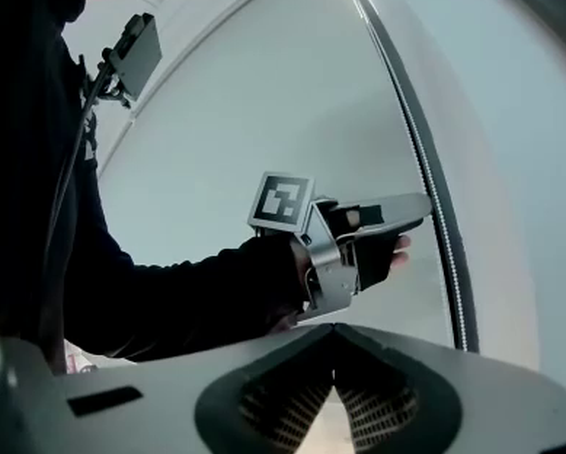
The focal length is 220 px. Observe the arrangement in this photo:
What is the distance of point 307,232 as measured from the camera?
0.664ft

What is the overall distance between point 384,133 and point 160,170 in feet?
3.20

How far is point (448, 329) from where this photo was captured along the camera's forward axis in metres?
0.28

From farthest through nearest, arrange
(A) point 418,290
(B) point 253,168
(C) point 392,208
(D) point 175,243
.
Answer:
(D) point 175,243
(B) point 253,168
(A) point 418,290
(C) point 392,208

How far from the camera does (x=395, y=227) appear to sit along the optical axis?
0.20m

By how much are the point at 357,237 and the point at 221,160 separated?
582 mm

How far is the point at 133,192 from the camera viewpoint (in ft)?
3.97

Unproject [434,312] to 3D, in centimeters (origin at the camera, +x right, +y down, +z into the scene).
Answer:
(24.4, 14.7, 29.7)

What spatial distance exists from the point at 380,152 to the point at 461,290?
11.38 inches

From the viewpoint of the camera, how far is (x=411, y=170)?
0.34 m

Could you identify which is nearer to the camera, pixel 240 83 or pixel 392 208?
pixel 392 208

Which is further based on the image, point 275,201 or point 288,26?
point 288,26

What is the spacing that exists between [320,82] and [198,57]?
924 millimetres

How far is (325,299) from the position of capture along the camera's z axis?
21.4 cm

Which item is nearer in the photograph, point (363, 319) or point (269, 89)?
point (363, 319)

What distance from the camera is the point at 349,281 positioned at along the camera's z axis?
0.21 metres

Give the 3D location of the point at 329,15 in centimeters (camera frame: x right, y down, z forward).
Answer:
(10.7, -65.4, 50.5)

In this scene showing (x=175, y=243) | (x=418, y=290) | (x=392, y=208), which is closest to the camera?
(x=392, y=208)

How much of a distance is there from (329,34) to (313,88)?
0.20 m

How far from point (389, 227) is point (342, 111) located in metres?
0.36

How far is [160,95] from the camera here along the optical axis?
1.24 metres

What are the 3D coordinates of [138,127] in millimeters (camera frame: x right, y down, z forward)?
(-1042, -675, 1402)

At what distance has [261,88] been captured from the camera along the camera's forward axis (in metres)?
0.62
